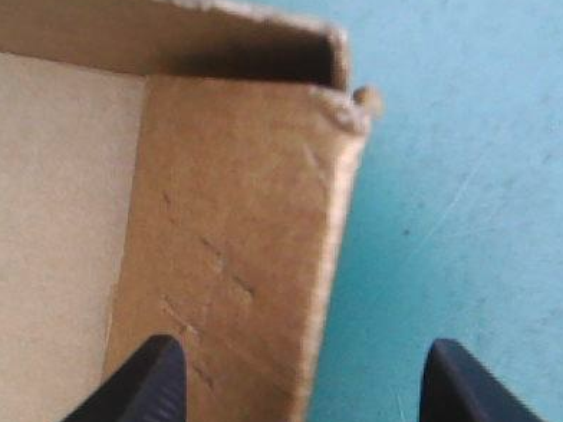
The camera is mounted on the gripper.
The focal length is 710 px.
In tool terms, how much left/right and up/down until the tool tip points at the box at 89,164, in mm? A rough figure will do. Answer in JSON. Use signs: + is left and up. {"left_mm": 65, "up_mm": 6}
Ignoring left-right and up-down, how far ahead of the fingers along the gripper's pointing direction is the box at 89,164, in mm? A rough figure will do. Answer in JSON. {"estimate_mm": 107}
